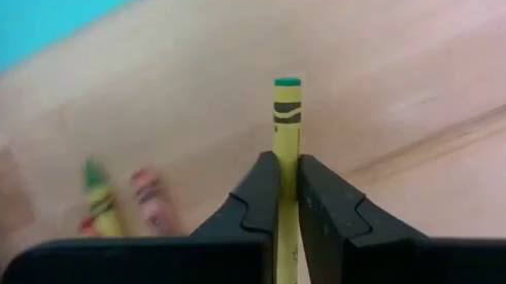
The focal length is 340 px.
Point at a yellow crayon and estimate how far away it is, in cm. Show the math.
Pixel: (101, 199)
Endpoints: (88, 202), (113, 196)
Size in pixels = √((113 - 88)² + (202 - 196)²) = 26 px
True size ≈ 1.1 cm
Depth = focal length × true size / size in pixels = 340 × 1.1 / 26 = 14.4 cm
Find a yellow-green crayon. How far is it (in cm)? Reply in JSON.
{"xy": [287, 85], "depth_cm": 10.0}
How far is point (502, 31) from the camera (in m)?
0.121
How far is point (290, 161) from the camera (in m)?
0.098
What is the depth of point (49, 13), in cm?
15.5
